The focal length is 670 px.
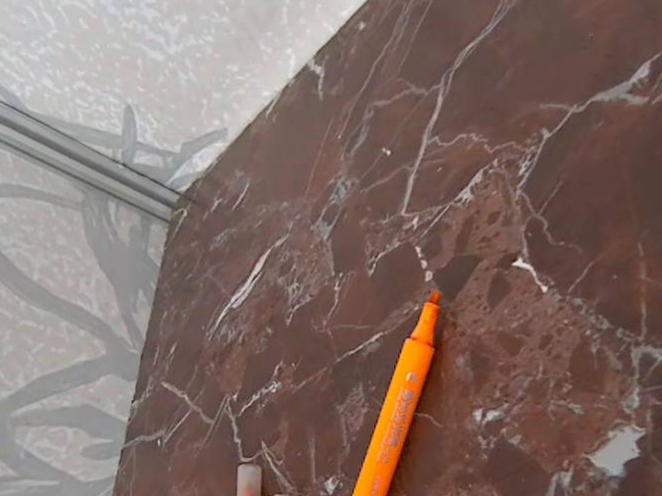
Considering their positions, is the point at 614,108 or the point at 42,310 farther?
the point at 42,310

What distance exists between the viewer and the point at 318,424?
0.395m

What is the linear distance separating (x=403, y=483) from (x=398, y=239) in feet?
0.455

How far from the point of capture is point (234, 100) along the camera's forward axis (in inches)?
28.51

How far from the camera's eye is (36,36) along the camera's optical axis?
690 mm

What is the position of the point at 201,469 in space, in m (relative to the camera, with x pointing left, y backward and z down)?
(0.101, -0.500, 0.162)

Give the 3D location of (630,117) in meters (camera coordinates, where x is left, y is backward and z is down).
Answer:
(-0.124, -0.294, -0.048)

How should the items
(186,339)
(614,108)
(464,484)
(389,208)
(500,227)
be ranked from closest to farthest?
(464,484) < (614,108) < (500,227) < (389,208) < (186,339)

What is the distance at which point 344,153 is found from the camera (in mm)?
497

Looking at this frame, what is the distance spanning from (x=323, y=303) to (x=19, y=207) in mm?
470

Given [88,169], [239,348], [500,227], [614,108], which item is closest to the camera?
[614,108]

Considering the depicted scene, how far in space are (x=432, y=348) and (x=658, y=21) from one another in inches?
6.36

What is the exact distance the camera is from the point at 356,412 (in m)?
0.367

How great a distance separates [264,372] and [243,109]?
13.21 inches

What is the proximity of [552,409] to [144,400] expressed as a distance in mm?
492

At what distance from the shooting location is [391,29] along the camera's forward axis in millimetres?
510

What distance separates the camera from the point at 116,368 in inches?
29.79

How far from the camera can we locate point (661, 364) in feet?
0.769

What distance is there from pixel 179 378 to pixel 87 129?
319 mm

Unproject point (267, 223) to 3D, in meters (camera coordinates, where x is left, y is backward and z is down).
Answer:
(0.053, -0.565, -0.014)

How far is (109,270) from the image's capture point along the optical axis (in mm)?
796

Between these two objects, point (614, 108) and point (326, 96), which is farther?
point (326, 96)

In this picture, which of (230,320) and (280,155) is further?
(280,155)
